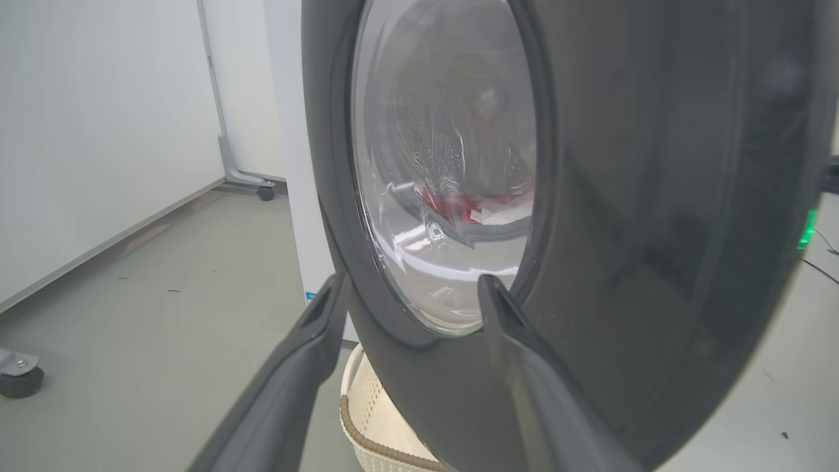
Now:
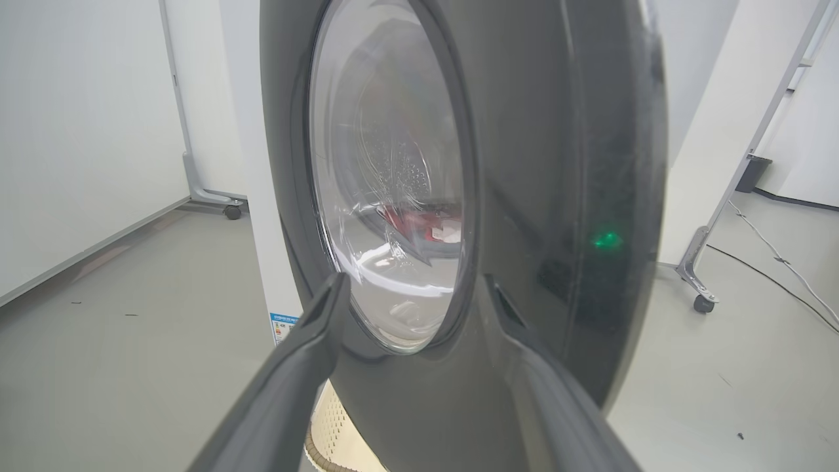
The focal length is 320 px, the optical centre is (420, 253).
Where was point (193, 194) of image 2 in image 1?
[228, 175]
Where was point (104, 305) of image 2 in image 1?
[147, 282]
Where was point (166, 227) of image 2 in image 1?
[204, 208]
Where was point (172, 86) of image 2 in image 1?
[206, 67]
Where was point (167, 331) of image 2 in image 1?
[205, 308]
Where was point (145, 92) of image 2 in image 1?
[180, 74]
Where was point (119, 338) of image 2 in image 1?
[161, 314]
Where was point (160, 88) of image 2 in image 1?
[194, 69]
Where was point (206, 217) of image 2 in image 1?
[240, 198]
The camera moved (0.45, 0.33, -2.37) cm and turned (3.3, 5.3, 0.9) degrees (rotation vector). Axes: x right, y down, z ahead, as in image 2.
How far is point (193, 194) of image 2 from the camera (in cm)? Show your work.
In image 1: (228, 175)
Lens distortion: small
Without the rotation = (228, 175) rotated by (-3.3, -5.3, -0.9) degrees = (187, 193)
Shift in x = 187 − 193 = -6 px, too small to triangulate
Depth ≈ 115.1 cm
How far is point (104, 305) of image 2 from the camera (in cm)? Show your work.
In image 1: (147, 282)
Lens distortion: too large to triangulate
Depth ≈ 73.6 cm
